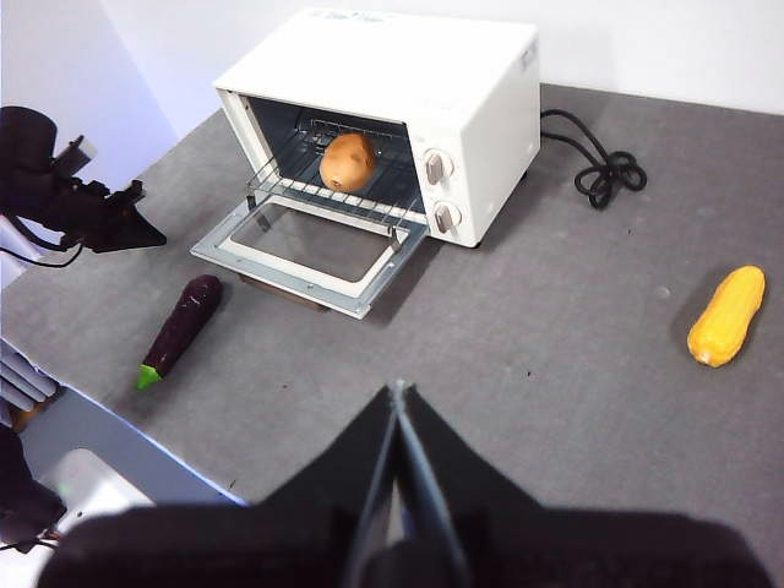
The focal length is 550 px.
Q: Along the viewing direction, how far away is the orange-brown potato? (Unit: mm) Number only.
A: 667
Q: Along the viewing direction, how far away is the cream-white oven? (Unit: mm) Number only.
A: 630
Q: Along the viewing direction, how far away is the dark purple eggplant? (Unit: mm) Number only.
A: 689
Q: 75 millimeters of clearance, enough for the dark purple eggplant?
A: yep
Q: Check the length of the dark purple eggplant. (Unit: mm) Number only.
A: 160
